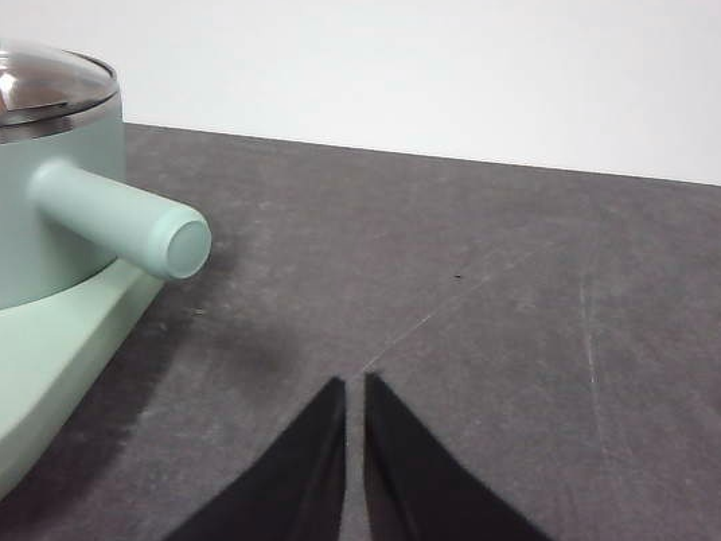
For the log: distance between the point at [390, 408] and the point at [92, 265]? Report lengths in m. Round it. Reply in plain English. From the point at [390, 408] to the point at [92, 265] it is 0.25 m.
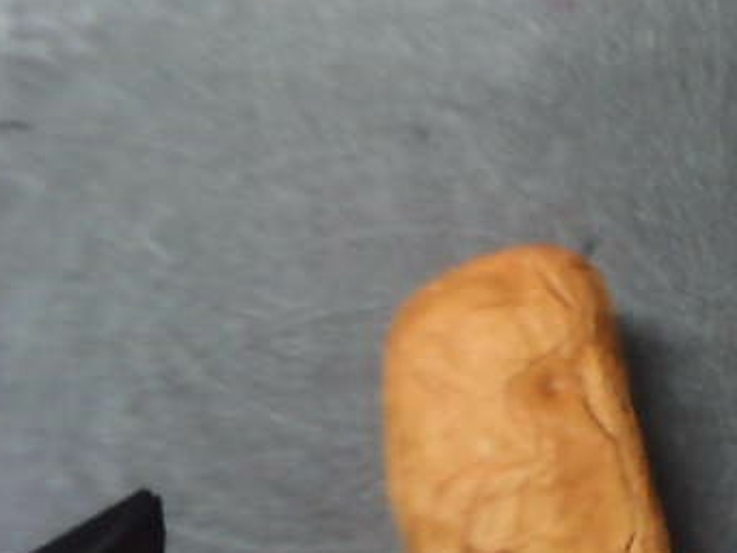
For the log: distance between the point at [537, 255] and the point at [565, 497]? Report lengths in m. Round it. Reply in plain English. From the point at [537, 255] to the point at [565, 497] it is 0.05 m.
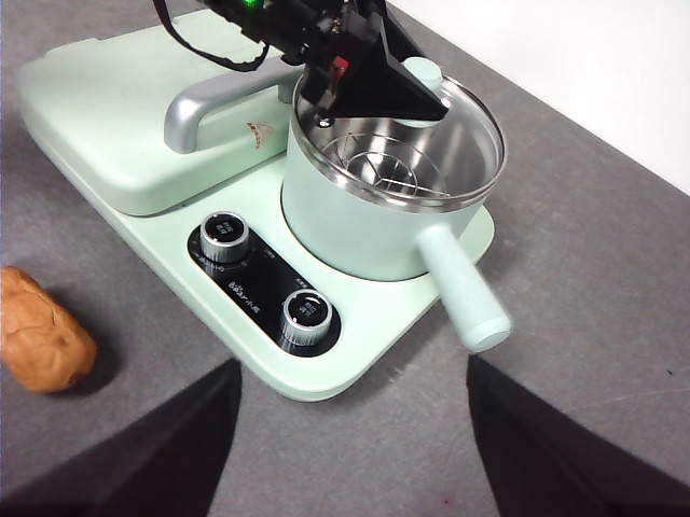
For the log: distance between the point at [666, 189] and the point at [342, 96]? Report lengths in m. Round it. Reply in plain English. From the point at [666, 189] to the point at [342, 96] it is 0.52 m.
